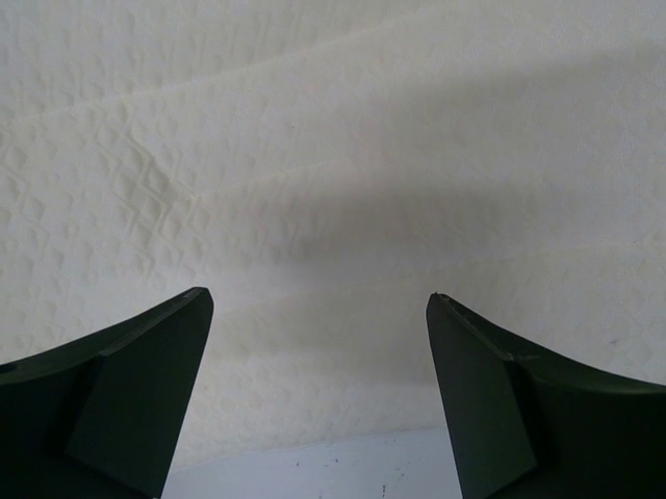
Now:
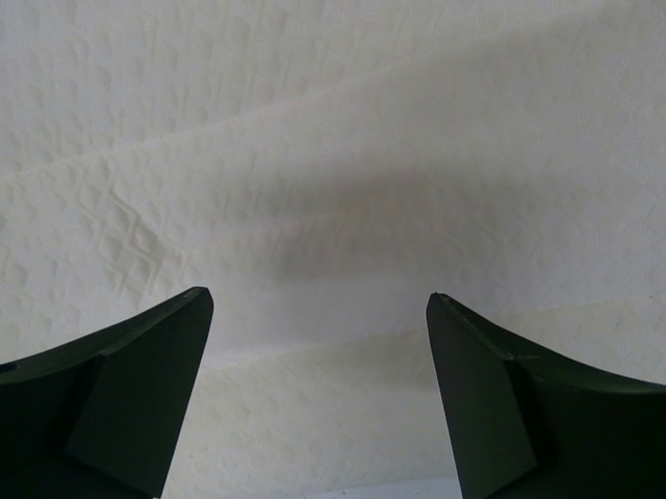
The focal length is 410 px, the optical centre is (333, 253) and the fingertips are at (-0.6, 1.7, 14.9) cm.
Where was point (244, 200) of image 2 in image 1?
[253, 145]
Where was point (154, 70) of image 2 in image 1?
[175, 16]
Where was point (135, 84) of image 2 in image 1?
[157, 29]
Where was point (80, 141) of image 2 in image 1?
[101, 85]
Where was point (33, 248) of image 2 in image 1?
[51, 184]
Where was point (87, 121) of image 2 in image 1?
[110, 64]
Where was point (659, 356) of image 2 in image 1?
[640, 297]
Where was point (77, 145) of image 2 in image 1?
[98, 88]
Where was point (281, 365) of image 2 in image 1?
[281, 308]
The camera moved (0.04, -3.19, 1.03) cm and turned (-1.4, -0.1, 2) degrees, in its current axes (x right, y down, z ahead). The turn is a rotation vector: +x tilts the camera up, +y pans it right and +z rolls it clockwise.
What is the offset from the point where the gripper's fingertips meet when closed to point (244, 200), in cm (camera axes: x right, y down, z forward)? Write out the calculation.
Same point in image 1: (253, 145)
Lens distortion: small
Without the rotation = (253, 145) rotated by (1.4, 0.1, -2) degrees = (249, 137)
Disparity in y = 137 - 200 = -63 px
Pixels from centre = 137 - 253 = -116 px
Depth = (focal length * move down - pixels from centre * move ahead) / disparity = (410 * (-3.19) - (-116) * 1.03) / (-63) = (-1307.9 - (-119.48)) / (-63) = -1188.42 / (-63) = 18.9 cm
Right of the camera = (x - centre x) * depth / focal length = (244 - 333) * 18.9 / 410 = -4.1 cm
Down from the camera = (y - centre y) * depth / focal length = (200 - 253) * 18.9 / 410 = -2.4 cm
Offset = (right, down, depth) - fingertips = (-4.1, -2.4, 18.9) - (-0.6, 1.7, 14.9) = (-3.5, -4.1, 4.0) cm
Between the fingers? no
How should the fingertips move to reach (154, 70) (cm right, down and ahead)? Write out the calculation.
Same point in image 1: (175, 16)
Lens distortion: small
Without the rotation = (175, 16) rotated by (1.4, 0.1, -2) degrees = (165, 8)
Disparity in y = 8 - 70 = -62 px
Pixels from centre = 8 - 253 = -245 px
Depth = (focal length * move down - pixels from centre * move ahead) / disparity = (410 * (-3.19) - (-245) * 1.03) / (-62) = (-1307.9 - (-252.35)) / (-62) = -1055.55 / (-62) = 17.0 cm
Right of the camera = (x - centre x) * depth / focal length = (154 - 333) * 17.0 / 410 = -7.4 cm
Down from the camera = (y - centre y) * depth / focal length = (70 - 253) * 17.0 / 410 = -7.6 cm
Offset = (right, down, depth) - fingertips = (-7.4, -7.6, 17.0) - (-0.6, 1.7, 14.9) = (-6.8, -9.3, 2.1) cm
Between the fingers? no
